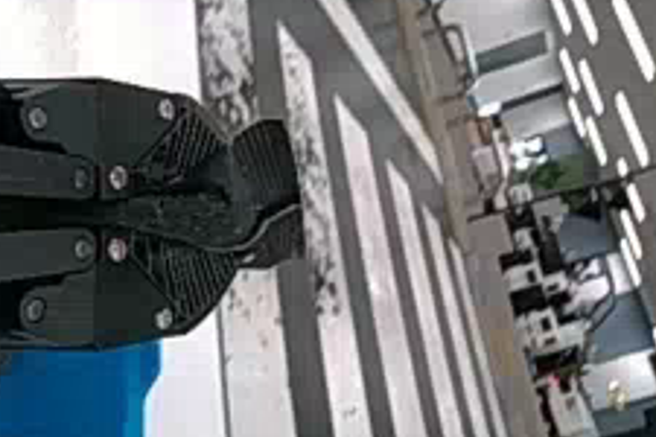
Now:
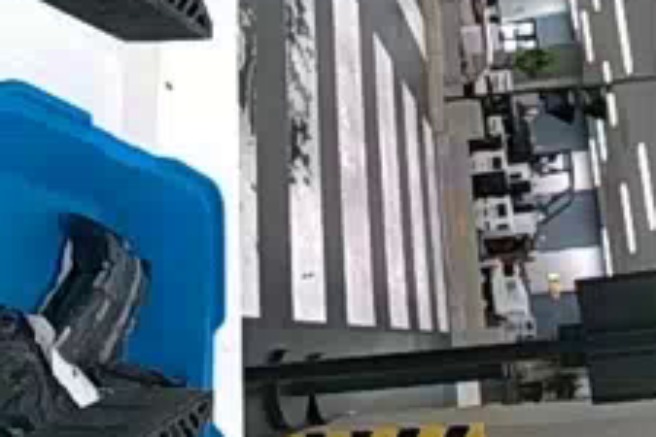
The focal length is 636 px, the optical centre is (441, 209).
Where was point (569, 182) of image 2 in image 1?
[609, 285]
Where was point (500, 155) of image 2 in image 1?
[533, 268]
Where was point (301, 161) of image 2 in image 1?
[327, 290]
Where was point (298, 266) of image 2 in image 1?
[338, 404]
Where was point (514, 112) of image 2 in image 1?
[539, 223]
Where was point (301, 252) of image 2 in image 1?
[339, 387]
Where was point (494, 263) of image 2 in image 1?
[548, 381]
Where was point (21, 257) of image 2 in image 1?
out of view
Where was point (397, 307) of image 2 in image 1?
out of view
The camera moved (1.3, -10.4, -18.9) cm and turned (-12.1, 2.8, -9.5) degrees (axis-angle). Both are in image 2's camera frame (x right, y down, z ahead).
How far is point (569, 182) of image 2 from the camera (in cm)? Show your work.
In image 1: (609, 285)
Lens distortion: small
With the camera's turn undone = (609, 285) rotated by (12.1, -2.8, 9.5) degrees = (572, 174)
Shift in y = 174 − 182 = -8 px, too small to triangulate
Depth by eye ≈ 832.4 cm
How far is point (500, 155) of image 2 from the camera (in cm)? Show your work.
In image 1: (533, 268)
Lens distortion: small
With the camera's turn undone = (533, 268) rotated by (12.1, -2.8, 9.5) degrees = (502, 146)
Shift in y = 146 − 155 = -9 px, too small to triangulate
Depth by eye ≈ 820.3 cm
